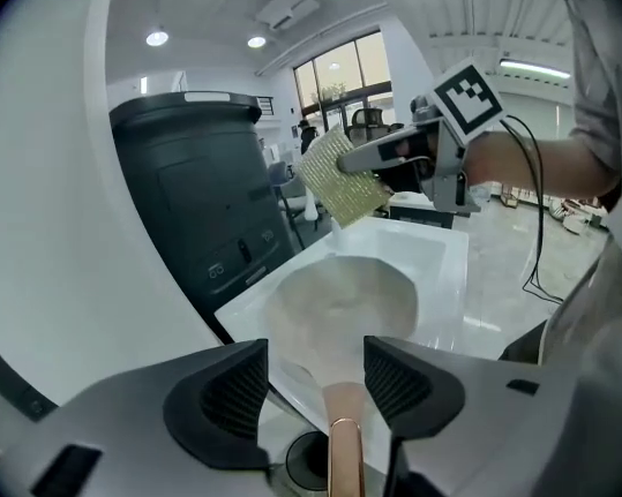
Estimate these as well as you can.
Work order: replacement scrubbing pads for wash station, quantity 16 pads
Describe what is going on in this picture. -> A gripper holds a utensil with a pinkish handle over a white sink while a person working a second gripper holds a yellowish textured cloth or sponge nearby.
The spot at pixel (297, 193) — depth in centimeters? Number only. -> 134.9
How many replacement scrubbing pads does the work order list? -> 16 pads
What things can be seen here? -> Grippers, a utensil, a yellowish cloth or sponge, a white sink, a dark bin, a window, ceiling lights and a person's arm.
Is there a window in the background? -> Yes, there is a window in the background.
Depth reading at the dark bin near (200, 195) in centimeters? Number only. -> 41.5
